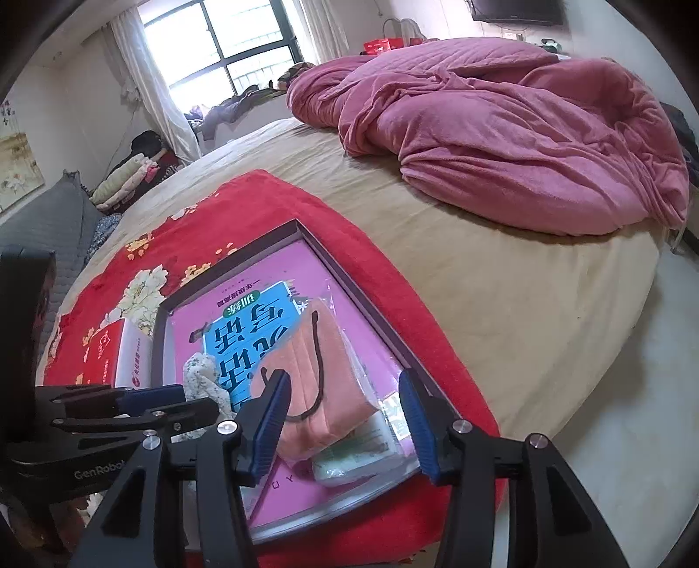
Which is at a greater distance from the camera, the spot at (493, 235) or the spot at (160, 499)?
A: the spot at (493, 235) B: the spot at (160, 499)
A
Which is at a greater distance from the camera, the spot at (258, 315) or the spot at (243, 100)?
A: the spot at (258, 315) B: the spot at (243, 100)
B
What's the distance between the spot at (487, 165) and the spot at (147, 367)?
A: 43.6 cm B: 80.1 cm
A
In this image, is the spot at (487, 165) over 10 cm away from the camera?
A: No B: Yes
B
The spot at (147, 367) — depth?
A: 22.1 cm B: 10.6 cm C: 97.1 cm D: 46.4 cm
A
